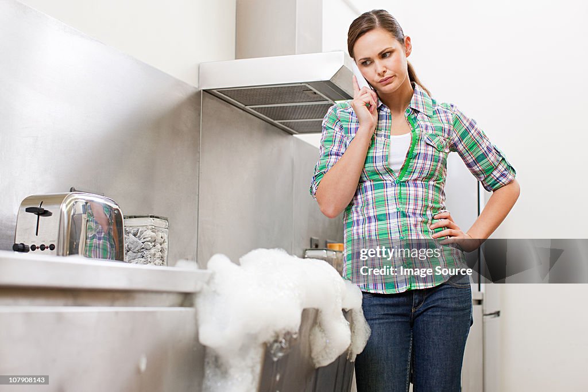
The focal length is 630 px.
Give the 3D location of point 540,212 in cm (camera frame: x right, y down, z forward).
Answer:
(132, 9, 338)

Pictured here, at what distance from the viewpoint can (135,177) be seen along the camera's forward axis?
181 cm

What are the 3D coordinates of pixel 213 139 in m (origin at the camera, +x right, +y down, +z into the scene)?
(-0.29, -0.20, 2.25)

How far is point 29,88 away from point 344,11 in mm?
2277

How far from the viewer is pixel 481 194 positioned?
10.4 ft

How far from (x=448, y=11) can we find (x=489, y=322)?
1830mm

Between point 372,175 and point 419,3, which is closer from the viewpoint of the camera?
point 372,175

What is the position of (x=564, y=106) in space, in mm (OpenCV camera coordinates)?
(1454, -482, 3396)

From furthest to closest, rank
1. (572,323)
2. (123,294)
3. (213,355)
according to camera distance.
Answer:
(572,323) > (213,355) > (123,294)

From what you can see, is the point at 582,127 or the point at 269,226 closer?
the point at 269,226

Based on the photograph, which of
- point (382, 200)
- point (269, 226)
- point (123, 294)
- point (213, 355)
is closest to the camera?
point (123, 294)

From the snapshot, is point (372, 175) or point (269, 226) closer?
point (372, 175)

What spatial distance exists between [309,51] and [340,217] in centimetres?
107

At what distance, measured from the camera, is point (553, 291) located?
10.9 ft

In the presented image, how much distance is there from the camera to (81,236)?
3.98 ft

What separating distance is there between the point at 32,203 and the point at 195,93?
0.99 m

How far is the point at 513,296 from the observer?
11.1ft

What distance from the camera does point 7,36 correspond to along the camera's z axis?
137cm

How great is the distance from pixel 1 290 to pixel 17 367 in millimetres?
70

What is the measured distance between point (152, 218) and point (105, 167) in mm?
203

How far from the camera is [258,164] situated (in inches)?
101

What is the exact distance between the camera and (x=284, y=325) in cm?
85

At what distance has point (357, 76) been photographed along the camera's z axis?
106 inches
